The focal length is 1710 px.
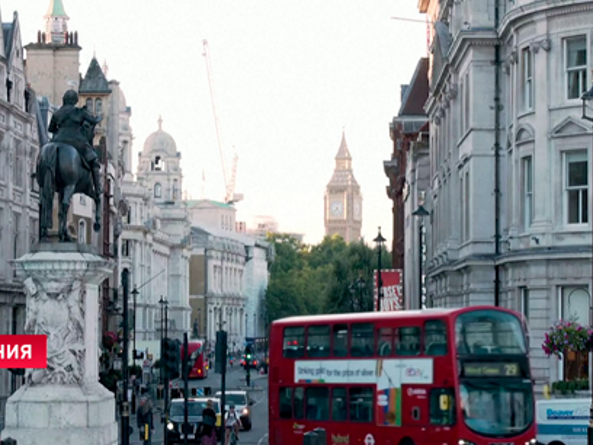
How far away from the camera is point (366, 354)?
40.7 m

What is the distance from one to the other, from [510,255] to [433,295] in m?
22.7

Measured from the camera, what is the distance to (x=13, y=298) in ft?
259

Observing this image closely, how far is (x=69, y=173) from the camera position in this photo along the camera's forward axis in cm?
2881

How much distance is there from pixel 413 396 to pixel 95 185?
40.4 ft

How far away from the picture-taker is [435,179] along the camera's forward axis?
257 ft

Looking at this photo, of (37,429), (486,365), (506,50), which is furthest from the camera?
(506,50)

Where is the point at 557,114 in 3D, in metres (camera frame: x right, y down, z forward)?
(7.83, -3.25, 51.24)

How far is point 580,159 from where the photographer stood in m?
51.0

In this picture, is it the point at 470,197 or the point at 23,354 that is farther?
the point at 470,197

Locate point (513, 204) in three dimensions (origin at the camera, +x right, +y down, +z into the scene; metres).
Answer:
(6.87, -0.58, 54.00)

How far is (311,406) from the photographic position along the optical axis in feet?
141

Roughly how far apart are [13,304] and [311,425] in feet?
128

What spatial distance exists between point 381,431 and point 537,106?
15.1 meters

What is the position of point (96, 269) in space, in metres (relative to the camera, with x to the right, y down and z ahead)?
(-3.26, 0.77, 27.91)

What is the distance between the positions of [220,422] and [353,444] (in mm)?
8686

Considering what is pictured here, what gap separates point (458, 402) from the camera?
37932mm

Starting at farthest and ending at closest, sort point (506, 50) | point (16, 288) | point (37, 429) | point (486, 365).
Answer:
1. point (16, 288)
2. point (506, 50)
3. point (486, 365)
4. point (37, 429)

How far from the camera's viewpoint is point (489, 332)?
37659 millimetres

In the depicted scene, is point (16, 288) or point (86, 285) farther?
point (16, 288)

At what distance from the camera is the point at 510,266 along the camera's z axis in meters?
53.9

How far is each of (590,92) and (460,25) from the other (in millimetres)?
32398

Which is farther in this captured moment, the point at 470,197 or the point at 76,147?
the point at 470,197
